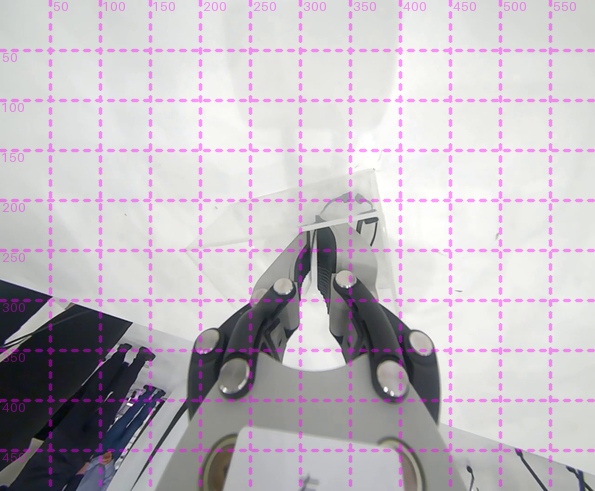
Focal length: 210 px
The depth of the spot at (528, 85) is 74 millimetres.
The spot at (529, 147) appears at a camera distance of 84 millimetres.
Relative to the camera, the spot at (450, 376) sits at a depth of 205 millimetres.
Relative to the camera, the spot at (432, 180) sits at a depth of 99 millimetres.
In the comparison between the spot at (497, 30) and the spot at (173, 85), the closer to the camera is the spot at (497, 30).
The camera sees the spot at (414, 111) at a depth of 84 millimetres.
